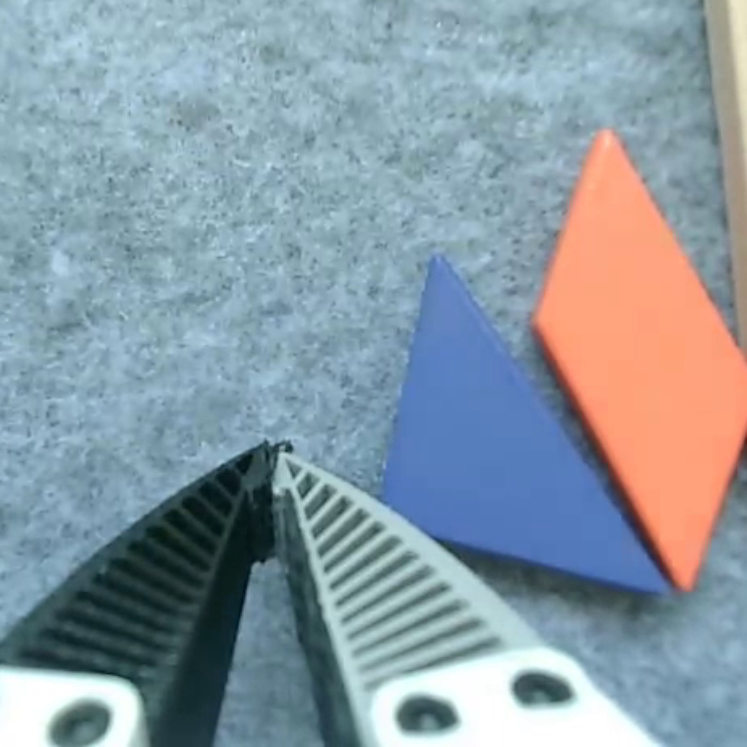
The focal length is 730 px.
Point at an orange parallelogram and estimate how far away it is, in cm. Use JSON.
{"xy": [651, 367], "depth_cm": 11.5}
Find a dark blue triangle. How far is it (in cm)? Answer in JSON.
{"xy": [486, 473], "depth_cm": 11.7}
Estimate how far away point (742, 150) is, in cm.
11.7
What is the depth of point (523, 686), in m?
0.075
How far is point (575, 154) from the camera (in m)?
0.127
